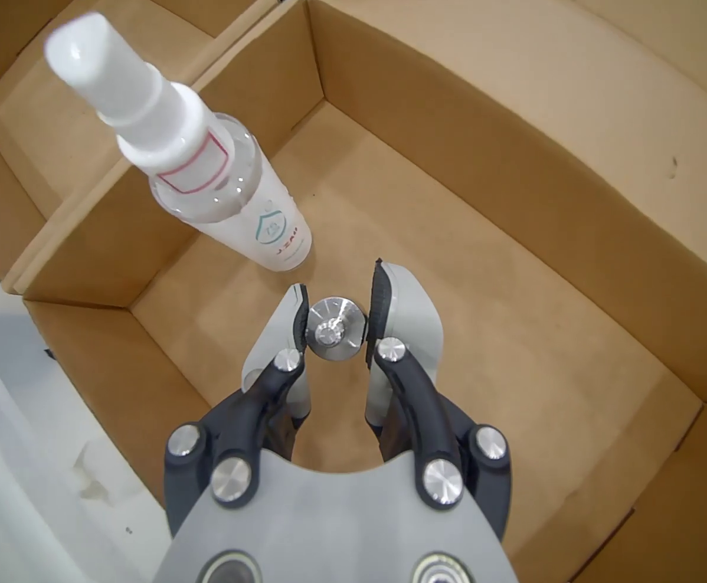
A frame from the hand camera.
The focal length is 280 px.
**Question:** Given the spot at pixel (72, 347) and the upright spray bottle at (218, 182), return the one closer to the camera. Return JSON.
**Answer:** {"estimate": "upright spray bottle at (218, 182)"}

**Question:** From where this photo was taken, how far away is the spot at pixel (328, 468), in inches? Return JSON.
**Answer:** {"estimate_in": 6.4}

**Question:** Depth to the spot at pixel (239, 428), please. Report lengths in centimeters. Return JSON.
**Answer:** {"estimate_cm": 6.7}

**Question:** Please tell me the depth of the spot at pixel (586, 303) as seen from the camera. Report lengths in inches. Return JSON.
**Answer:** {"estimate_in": 6.4}

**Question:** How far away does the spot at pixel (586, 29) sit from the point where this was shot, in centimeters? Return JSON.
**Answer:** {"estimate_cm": 16.9}

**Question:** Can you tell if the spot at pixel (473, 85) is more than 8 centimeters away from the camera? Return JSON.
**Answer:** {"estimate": true}

